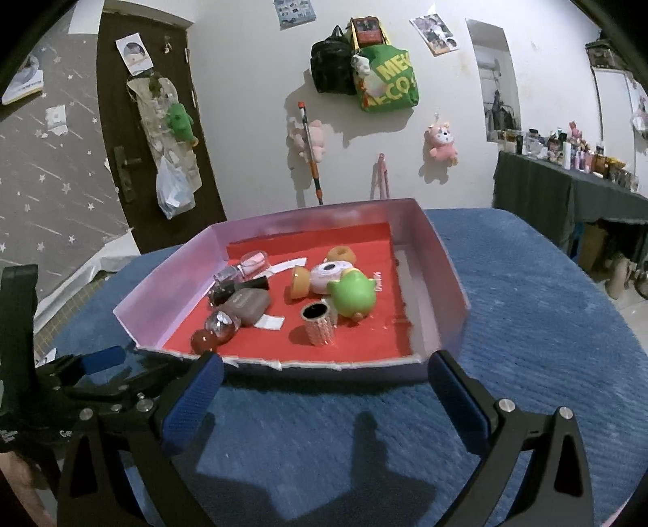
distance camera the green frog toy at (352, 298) 0.214 metres
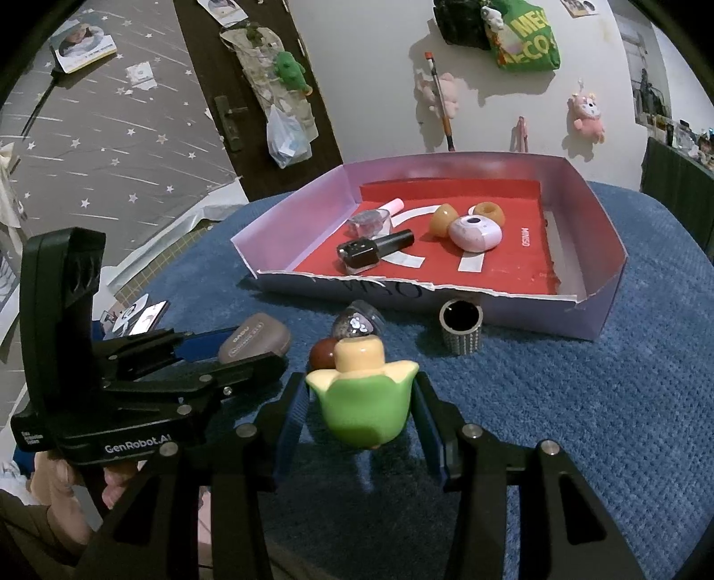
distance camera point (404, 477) 0.120 metres
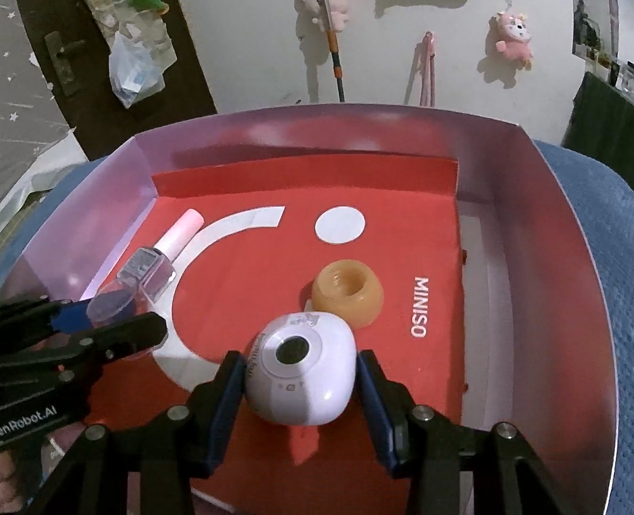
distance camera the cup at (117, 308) 0.133 metres
